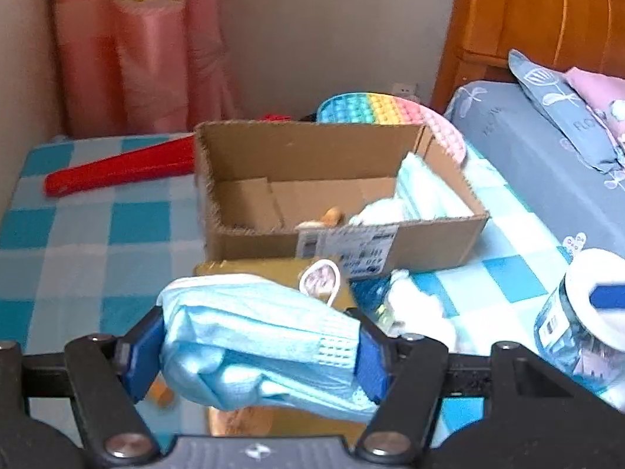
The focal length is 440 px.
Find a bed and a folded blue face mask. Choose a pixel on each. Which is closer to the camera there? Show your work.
Bed: pixel (542, 135), depth ≈ 86.4 cm
Folded blue face mask: pixel (263, 346), depth ≈ 12.4 cm
Compare the depths: 12.4 < 86.4
Answer: folded blue face mask
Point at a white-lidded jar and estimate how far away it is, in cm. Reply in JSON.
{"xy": [598, 317], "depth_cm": 24.0}
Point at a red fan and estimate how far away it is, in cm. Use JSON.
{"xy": [121, 172], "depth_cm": 42.6}
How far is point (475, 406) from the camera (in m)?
0.260
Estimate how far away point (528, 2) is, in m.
0.957
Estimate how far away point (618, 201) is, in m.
0.678
